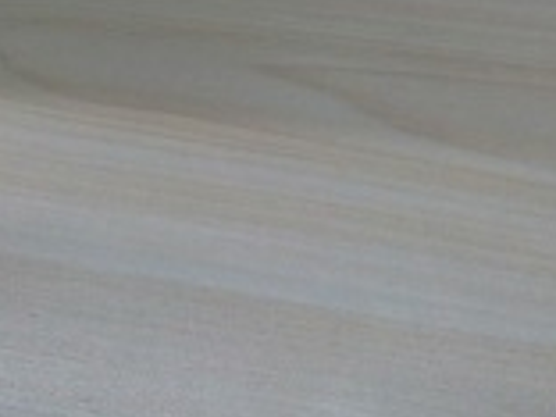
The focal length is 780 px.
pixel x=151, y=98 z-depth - 222mm
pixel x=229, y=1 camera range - 262mm
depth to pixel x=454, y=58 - 252mm
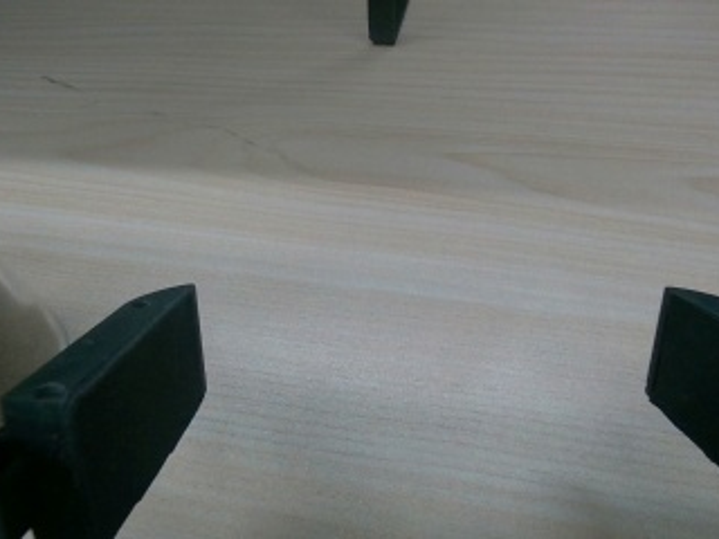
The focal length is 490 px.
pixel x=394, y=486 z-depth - 132mm
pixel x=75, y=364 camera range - 63mm
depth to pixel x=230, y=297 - 181mm
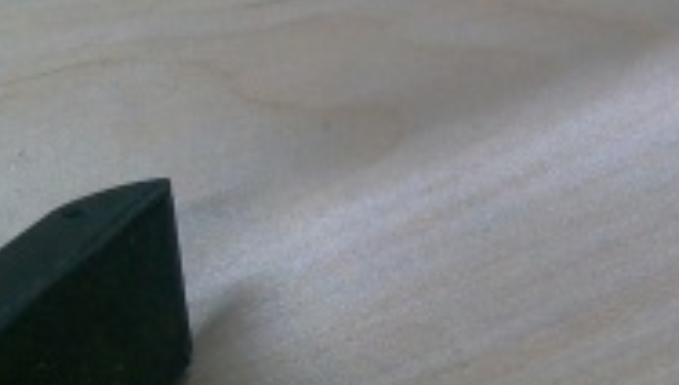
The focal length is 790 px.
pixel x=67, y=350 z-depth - 78mm
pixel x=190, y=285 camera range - 131mm
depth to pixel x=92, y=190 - 138mm
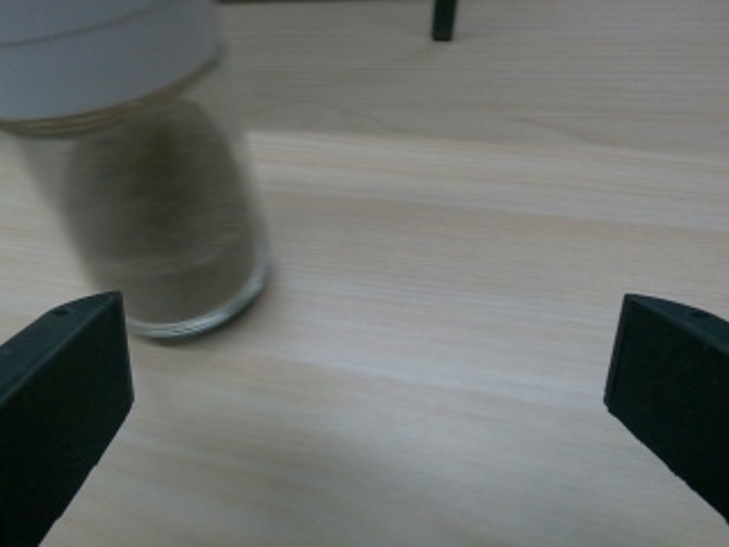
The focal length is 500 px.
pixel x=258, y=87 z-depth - 317mm
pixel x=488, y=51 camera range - 341mm
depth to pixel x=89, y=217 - 133mm
